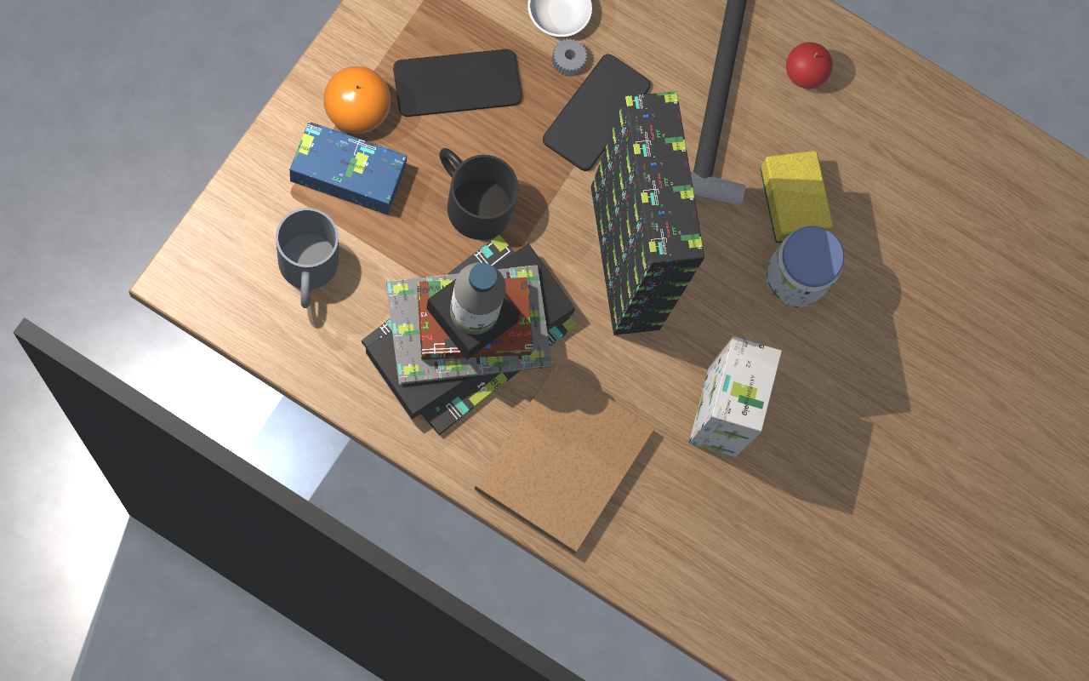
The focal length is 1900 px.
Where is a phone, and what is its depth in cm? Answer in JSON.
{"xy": [594, 112], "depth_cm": 242.5}
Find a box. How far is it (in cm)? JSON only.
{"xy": [348, 168], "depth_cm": 233.4}
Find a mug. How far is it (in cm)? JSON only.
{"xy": [307, 250], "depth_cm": 234.4}
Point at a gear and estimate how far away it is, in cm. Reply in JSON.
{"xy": [566, 63], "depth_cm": 242.5}
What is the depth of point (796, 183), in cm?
239.6
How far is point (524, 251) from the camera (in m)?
2.33
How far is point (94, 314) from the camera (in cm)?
323.9
